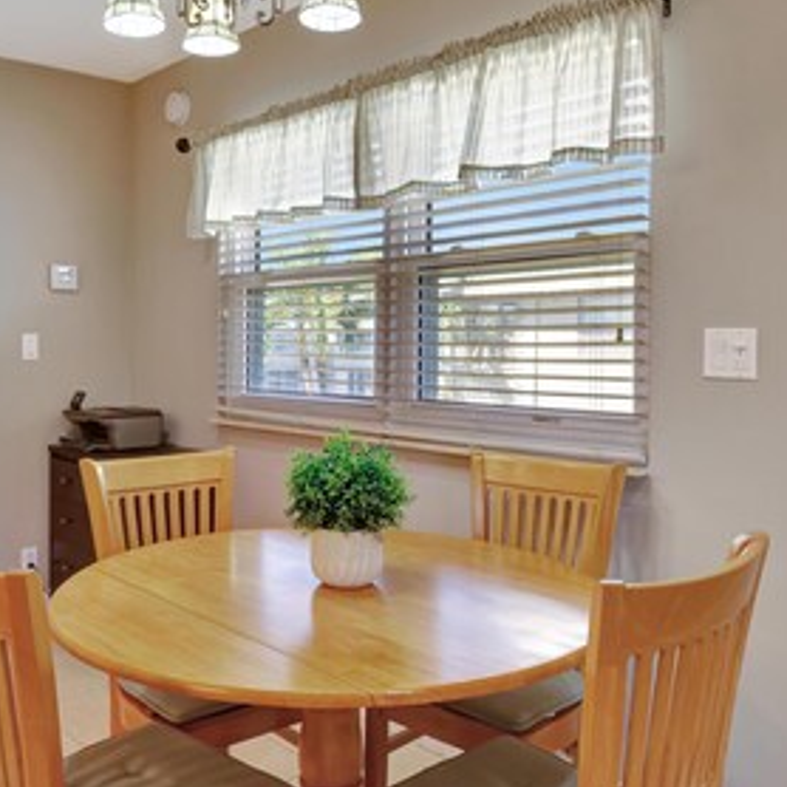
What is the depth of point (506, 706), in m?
1.75
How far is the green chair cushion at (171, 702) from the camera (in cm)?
177.3
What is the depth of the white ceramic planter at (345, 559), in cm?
165.7
